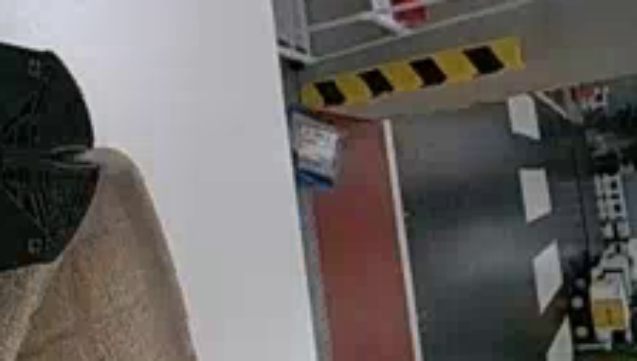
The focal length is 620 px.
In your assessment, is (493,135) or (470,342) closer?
(470,342)

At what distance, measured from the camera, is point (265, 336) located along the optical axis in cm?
49.4

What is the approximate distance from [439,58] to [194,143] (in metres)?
1.733

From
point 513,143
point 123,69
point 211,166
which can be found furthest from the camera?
point 513,143

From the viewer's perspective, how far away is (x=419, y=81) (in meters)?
2.131

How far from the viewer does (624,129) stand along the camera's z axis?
41.217 ft

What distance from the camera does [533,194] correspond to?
22.577ft

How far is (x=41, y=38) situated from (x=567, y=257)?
907.3 cm

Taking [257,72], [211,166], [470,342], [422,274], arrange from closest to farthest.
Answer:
[211,166] < [257,72] < [422,274] < [470,342]

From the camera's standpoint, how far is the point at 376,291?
2711 mm

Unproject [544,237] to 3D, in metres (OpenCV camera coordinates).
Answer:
(2.622, 0.654, 7.241)

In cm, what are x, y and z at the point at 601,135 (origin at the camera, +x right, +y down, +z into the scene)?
(580.9, -94.5, 1273.9)

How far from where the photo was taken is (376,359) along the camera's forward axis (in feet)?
8.575

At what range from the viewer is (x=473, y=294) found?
13.695 ft

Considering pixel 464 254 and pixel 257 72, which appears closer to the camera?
pixel 257 72

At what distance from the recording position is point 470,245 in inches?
167.33

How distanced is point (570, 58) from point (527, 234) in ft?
15.017

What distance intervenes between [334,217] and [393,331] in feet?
2.381

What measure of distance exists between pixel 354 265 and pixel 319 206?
35.4cm

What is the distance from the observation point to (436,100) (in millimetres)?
2545

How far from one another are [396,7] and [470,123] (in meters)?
3.163

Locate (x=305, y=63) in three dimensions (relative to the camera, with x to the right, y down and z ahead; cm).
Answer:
(-4.8, -43.5, 227.6)

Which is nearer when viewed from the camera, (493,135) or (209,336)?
(209,336)
